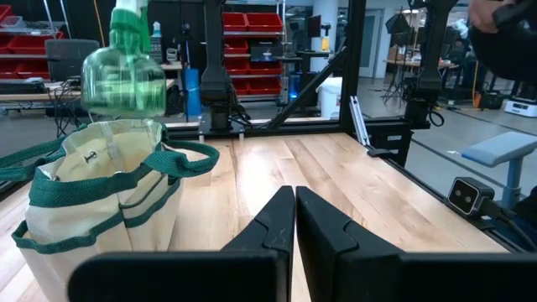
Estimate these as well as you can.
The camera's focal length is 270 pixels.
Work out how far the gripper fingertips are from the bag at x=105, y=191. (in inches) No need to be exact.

approximately 6 in

